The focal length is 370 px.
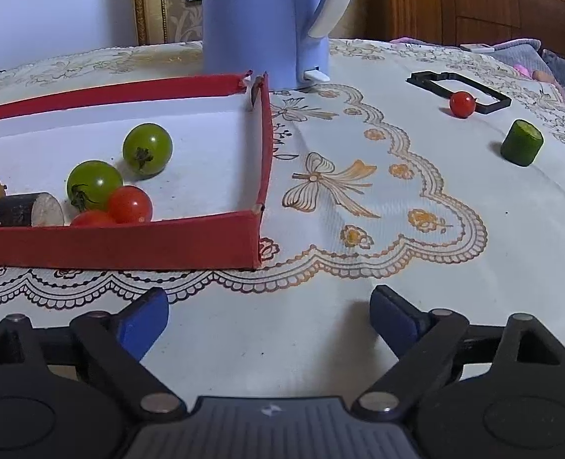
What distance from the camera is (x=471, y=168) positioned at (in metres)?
0.26

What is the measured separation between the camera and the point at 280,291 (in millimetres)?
170

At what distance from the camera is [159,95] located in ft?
0.97

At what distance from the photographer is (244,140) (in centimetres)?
27.3

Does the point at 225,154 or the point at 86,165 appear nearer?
the point at 86,165

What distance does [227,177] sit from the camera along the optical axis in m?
0.24

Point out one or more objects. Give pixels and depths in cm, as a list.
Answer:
- red tray [75,246]: 15.8 cm
- red tomato [462,104]: 32.7 cm

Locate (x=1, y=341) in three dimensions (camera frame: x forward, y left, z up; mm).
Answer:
(69, 68, -29)

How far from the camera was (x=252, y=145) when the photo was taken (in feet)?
0.86

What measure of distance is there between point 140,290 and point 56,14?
940 mm

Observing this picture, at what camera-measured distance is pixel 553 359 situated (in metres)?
0.07

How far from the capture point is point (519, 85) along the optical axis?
45.7 centimetres

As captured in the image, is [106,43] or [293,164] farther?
[106,43]

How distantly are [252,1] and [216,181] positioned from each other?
207mm

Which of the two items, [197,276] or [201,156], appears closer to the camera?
[197,276]

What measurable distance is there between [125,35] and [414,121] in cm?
82.8

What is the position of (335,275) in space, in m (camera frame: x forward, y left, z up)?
(0.178, -0.025, -0.022)

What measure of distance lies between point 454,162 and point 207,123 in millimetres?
201
